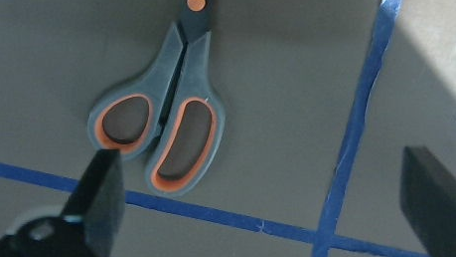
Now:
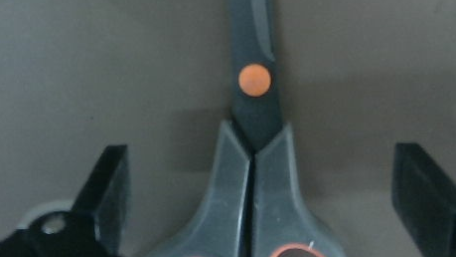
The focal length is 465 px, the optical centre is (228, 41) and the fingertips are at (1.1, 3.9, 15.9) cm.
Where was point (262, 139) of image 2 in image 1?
[193, 36]
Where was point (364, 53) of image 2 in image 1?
[260, 1]
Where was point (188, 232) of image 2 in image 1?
[139, 80]
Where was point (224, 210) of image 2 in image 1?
[163, 71]
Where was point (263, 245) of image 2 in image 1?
[180, 95]
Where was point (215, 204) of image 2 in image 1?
[158, 66]
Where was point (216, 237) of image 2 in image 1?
[155, 85]
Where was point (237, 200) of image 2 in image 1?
[172, 66]
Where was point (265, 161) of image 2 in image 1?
[192, 49]
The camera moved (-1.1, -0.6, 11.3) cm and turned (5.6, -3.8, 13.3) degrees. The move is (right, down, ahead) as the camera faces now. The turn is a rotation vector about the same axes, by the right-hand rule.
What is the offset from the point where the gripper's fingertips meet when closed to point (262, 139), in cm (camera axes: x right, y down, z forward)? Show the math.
In image 1: (193, 36)
Lens distortion: small
Corrected for the turn = (193, 36) rotated by (-5.6, 3.8, -13.3) degrees = (229, 86)
Shift in y = 86 − 139 = -53 px
Pixels from centre = 86 − 41 = 45 px
Depth = (focal length × move down − pixels from centre × move ahead) / shift = (465 × (-0.6) − 45 × 11.3) / (-53) = (-279 − 508.5) / (-53) = -787.5 / (-53) = 14.9 cm
Right of the camera = (x − centre x) × depth / focal length = (262 − 228) × 14.9 / 465 = 1.1 cm
Down from the camera = (y − centre y) × depth / focal length = (139 − 41) × 14.9 / 465 = 3.1 cm
Offset = (right, down, depth) − fingertips = (1.1, 3.1, 14.9) − (1.1, 3.9, 15.9) = (0.0, -0.8, -1.0) cm
Between the fingers? yes
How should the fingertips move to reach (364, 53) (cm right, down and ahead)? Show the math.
In image 1: (260, 1)
Lens distortion: small
Corrected for the turn = (260, 1) rotated by (-5.6, 3.8, -13.3) degrees = (286, 36)
Shift in x = 286 − 364 = -78 px
Pixels from centre = 286 − 228 = 58 px
Depth = (focal length × move right − pixels from centre × move ahead) / shift = (465 × (-1.1) − 58 × 11.3) / (-78) = (-511.5 − 655.4) / (-78) = -1166.9 / (-78) = 15.0 cm
Right of the camera = (x − centre x) × depth / focal length = (364 − 228) × 15.0 / 465 = 4.4 cm
Down from the camera = (y − centre y) × depth / focal length = (53 − 41) × 15.0 / 465 = 0.4 cm
Offset = (right, down, depth) − fingertips = (4.4, 0.4, 15.0) − (1.1, 3.9, 15.9) = (3.3, -3.5, -0.9) cm
Between the fingers? no
